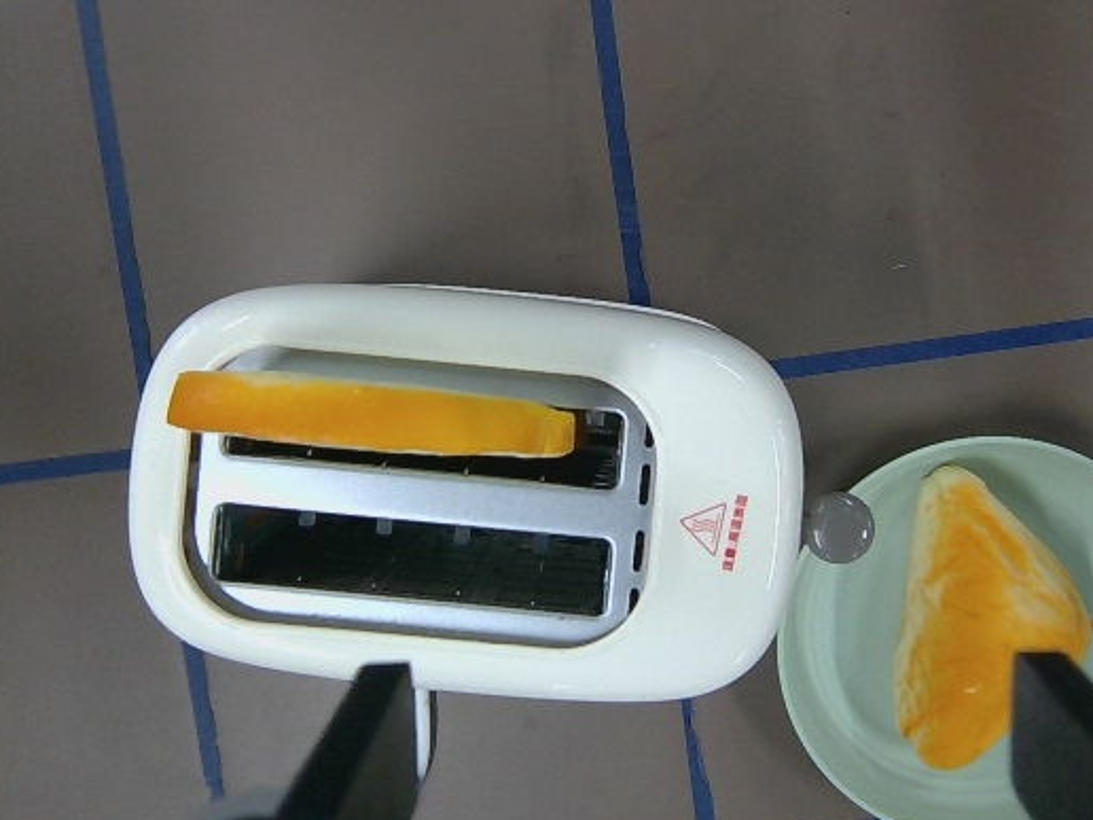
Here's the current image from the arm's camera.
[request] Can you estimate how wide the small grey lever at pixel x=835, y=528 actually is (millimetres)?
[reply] 23
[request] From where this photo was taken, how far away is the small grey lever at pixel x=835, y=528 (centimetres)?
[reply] 33.6
